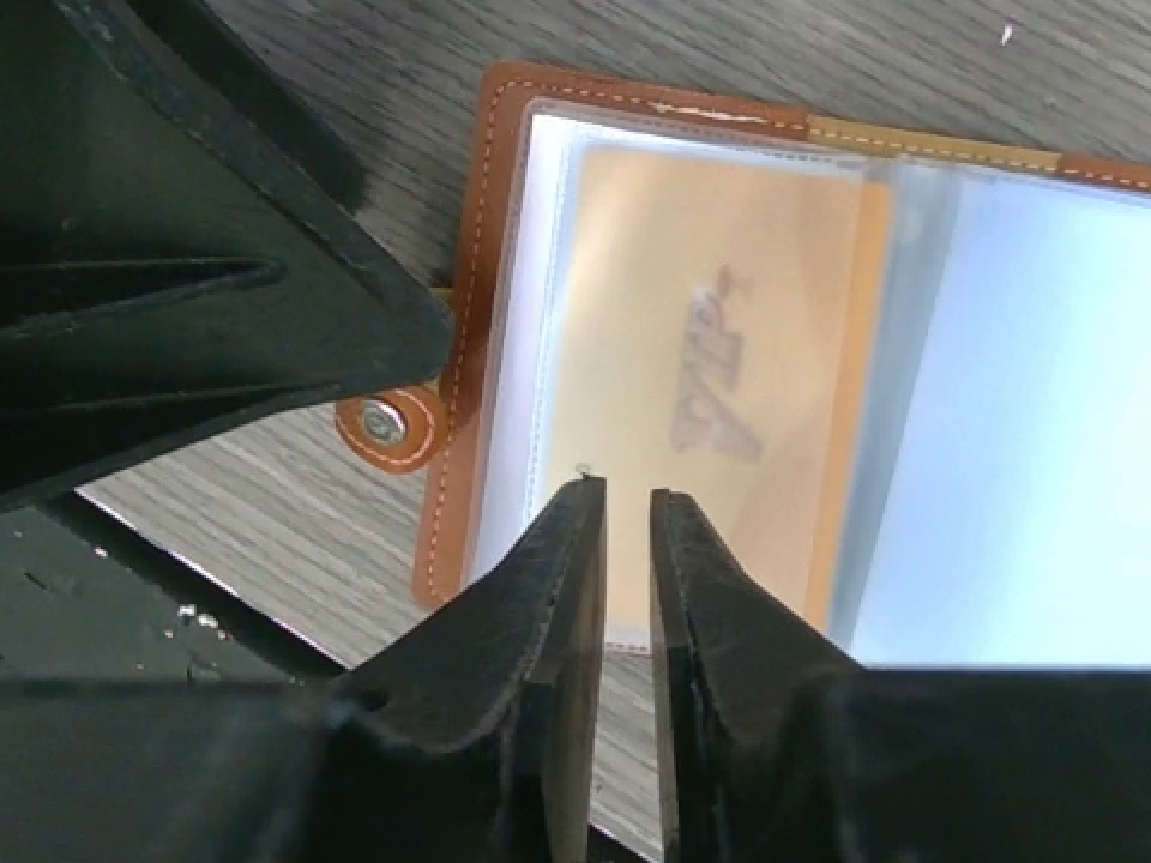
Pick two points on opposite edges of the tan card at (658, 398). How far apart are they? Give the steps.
Actual span: about 5.6 cm
Endpoints: (550, 385), (855, 424)
Span in the image = sqrt((855 - 550)^2 + (424 - 385)^2) = 307 px
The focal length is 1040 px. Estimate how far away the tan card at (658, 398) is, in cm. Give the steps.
Distance = focal length * actual span / span in the image = 1040 * 5.6 / 307 = 19.0 cm
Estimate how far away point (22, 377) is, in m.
0.13
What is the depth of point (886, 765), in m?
0.03
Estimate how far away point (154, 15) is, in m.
0.16
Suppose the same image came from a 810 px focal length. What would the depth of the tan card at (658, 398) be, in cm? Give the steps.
Distance = focal length * actual span / span in the image = 810 * 5.6 / 307 = 14.8 cm
